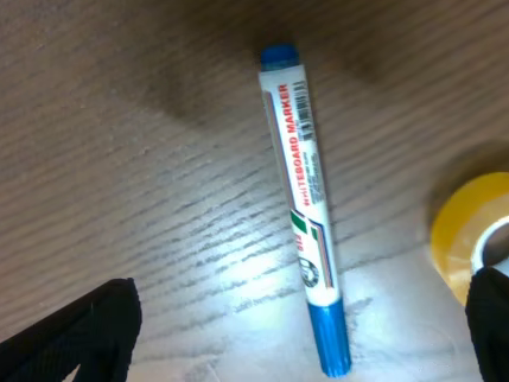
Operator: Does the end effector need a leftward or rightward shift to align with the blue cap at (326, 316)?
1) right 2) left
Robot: 1
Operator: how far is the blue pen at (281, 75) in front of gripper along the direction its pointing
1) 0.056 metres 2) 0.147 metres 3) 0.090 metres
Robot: 1
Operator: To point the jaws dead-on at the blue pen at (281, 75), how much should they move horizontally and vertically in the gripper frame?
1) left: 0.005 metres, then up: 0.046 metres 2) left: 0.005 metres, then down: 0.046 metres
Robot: 1
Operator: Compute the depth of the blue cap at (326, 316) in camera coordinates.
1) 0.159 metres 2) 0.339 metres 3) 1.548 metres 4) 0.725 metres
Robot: 1
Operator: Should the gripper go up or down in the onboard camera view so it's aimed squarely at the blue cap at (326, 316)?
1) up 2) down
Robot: 2
